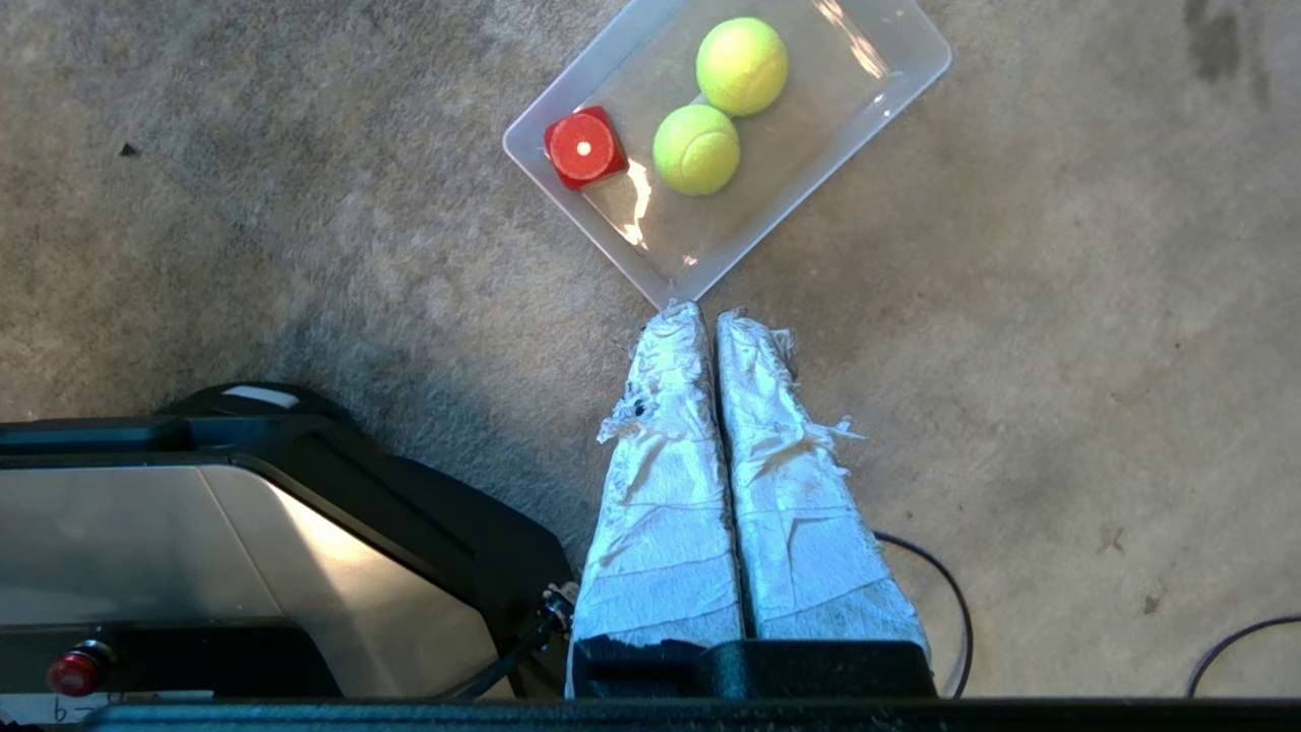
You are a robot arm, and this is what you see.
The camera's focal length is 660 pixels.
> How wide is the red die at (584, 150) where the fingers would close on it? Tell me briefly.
Something like 50mm.
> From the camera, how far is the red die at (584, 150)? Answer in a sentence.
The red die at (584, 150) sits about 476mm away.
